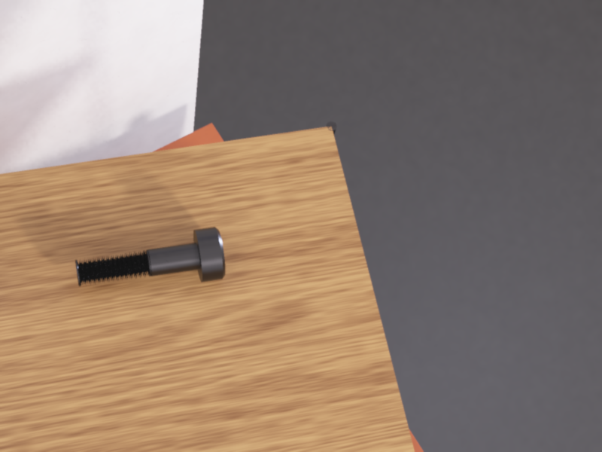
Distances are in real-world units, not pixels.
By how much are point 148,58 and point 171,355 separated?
66.2 cm

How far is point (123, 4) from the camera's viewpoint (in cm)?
130.4

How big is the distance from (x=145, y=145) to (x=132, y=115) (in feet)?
0.343

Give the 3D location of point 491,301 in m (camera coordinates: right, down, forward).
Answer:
(0.360, 0.143, 2.279)

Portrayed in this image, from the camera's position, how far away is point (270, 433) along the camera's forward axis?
2.746 ft

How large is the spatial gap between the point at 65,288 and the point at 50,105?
586mm

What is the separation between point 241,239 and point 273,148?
0.080m

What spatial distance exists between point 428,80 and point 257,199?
1.598m

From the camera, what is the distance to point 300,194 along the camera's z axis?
91.1 cm

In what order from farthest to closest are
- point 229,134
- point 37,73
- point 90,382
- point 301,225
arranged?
point 229,134, point 37,73, point 301,225, point 90,382

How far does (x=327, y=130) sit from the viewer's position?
93.5cm

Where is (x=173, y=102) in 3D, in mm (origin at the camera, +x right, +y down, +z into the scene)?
(-166, -161, 1577)

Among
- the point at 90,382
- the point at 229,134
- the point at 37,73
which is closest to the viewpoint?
the point at 90,382

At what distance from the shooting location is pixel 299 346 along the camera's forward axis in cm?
86.4

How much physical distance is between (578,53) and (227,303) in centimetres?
181.6

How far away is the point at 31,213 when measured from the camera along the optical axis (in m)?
0.880

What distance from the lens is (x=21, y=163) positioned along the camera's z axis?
1.487 meters

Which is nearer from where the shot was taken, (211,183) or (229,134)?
(211,183)

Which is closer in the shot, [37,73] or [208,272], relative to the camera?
[208,272]

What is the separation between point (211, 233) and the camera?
2.794 ft

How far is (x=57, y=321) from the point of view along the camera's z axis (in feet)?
2.790

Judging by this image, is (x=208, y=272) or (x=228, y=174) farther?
(x=228, y=174)

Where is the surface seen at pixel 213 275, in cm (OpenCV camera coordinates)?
(-6.2, 3.5, 85.1)
